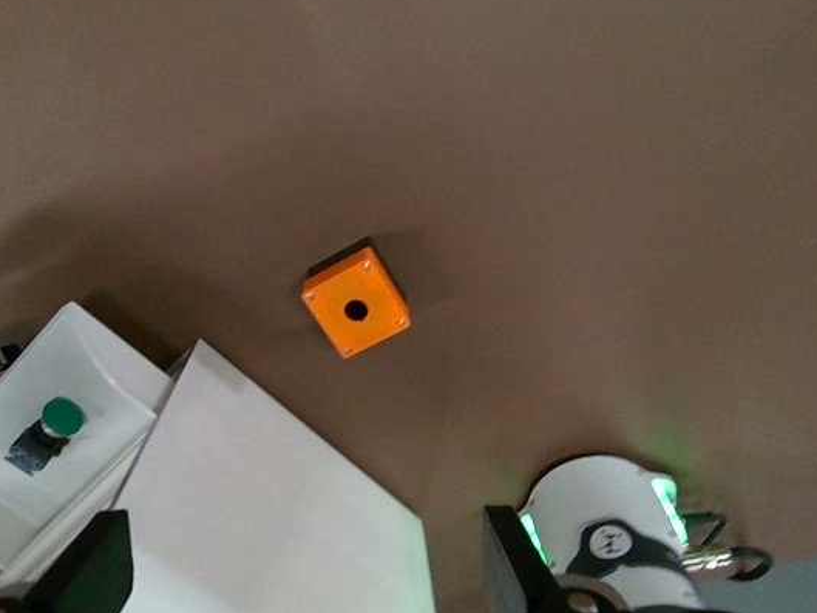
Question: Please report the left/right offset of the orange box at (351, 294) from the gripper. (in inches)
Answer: 0.7 inches to the right

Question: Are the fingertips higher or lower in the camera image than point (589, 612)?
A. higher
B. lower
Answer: A

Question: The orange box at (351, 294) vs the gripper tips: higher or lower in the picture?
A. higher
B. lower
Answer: A

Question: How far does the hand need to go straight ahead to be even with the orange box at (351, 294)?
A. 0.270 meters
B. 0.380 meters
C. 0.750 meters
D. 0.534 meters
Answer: B

